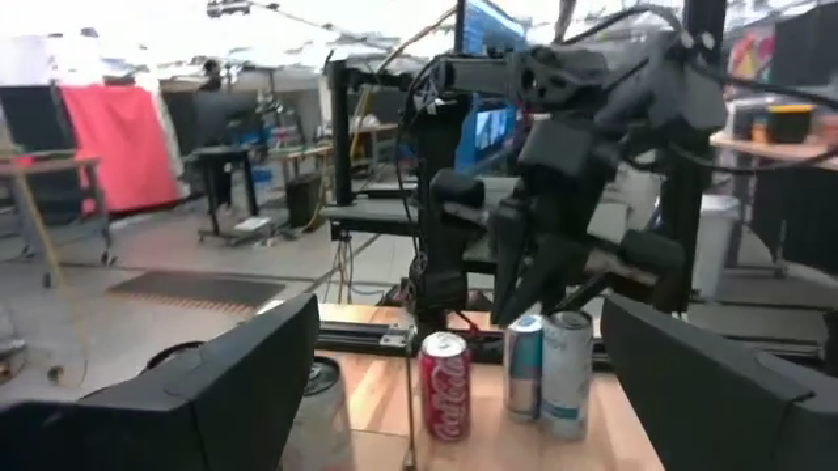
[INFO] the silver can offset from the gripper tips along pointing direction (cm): 31
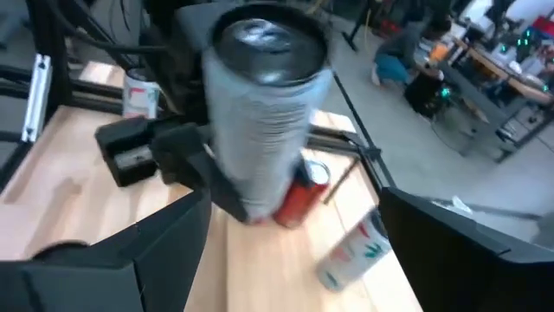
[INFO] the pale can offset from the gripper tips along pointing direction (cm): 21
